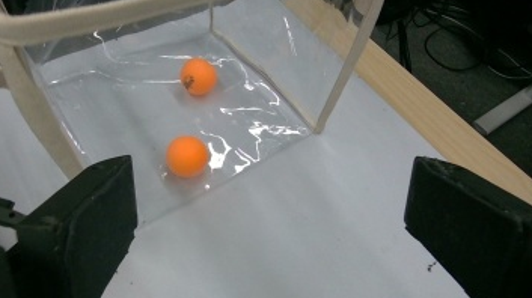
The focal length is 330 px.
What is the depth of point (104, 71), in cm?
38.0
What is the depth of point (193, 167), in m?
0.306
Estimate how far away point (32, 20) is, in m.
0.114
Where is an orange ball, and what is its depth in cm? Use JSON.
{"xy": [198, 74], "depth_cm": 36.4}
